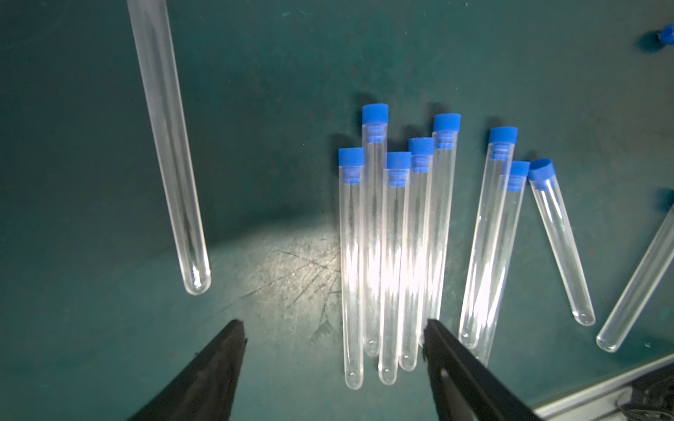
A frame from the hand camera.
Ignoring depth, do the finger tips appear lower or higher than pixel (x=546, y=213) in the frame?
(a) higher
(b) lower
(b) lower
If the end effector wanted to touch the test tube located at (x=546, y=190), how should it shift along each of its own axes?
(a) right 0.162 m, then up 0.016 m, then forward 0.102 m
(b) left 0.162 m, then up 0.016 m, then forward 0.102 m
(a) right 0.162 m, then up 0.016 m, then forward 0.102 m
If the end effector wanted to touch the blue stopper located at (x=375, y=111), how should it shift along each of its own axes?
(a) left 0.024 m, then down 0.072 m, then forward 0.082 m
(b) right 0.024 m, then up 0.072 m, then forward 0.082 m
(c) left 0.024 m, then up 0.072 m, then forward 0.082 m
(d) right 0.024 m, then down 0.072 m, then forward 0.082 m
(b) right 0.024 m, then up 0.072 m, then forward 0.082 m
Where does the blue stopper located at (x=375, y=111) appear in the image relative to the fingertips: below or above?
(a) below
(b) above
(b) above
